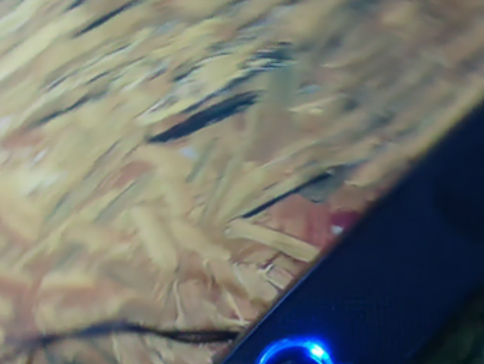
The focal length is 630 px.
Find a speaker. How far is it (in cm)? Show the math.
Pixel: (373, 300)
Endpoints: (355, 225), (449, 318)
Size in pixels = √((449 - 355)² + (318 - 225)²) = 132 px
Actual size ≈ 5.6 cm
Distance = focal length × actual size / size in pixels = 630 × 5.6 / 132 = 26.7 cm
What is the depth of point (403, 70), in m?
0.337
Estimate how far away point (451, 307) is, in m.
0.271
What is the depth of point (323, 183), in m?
0.331
